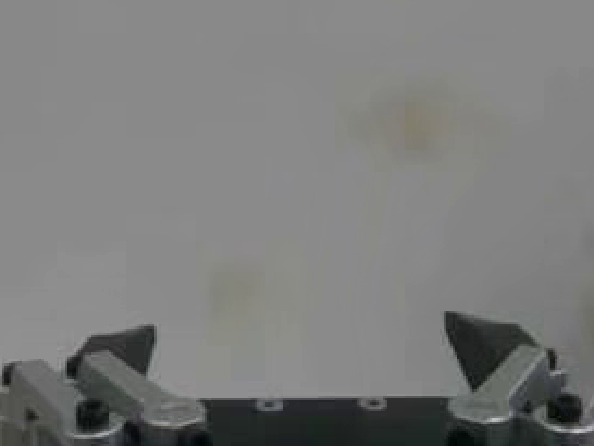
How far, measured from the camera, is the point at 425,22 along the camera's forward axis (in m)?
0.689

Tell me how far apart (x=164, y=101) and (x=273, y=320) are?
0.233 metres

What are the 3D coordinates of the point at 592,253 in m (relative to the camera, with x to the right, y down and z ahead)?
(0.301, 0.030, 0.750)

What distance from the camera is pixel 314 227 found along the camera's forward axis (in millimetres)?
699

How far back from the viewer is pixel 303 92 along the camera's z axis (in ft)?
2.229

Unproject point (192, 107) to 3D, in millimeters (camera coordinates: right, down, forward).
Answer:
(-98, -108, 666)

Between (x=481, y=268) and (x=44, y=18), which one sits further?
(x=481, y=268)

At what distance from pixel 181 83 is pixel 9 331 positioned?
27.9 cm

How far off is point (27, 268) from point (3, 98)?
0.158 m

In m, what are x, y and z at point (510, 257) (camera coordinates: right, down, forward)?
(0.213, 0.034, 0.736)

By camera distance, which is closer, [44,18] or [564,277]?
[44,18]

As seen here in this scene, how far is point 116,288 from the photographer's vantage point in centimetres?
67.7

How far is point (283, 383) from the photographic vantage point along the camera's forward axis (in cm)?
71.5

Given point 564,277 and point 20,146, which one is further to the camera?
point 564,277

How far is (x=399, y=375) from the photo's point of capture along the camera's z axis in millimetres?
733

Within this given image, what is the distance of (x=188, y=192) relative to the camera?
676 mm

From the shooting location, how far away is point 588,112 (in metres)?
0.728

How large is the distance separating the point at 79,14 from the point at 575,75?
0.487 metres

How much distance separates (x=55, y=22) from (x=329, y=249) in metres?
0.333

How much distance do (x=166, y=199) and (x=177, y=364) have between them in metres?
0.157

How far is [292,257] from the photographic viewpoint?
2.295 feet
